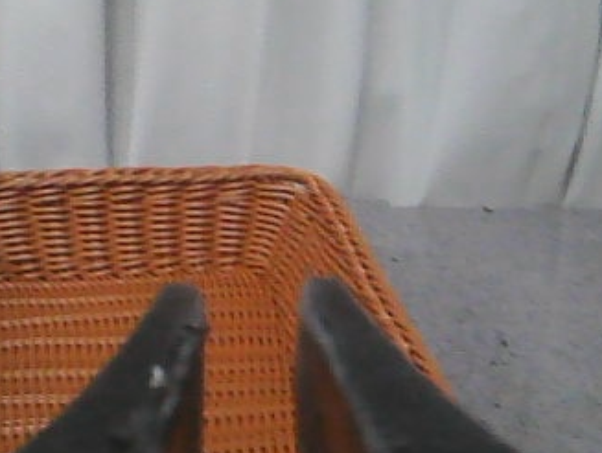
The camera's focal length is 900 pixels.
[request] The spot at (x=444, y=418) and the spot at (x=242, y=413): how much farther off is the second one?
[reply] 35.0 centimetres
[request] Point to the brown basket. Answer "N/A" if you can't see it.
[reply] (x=116, y=181)
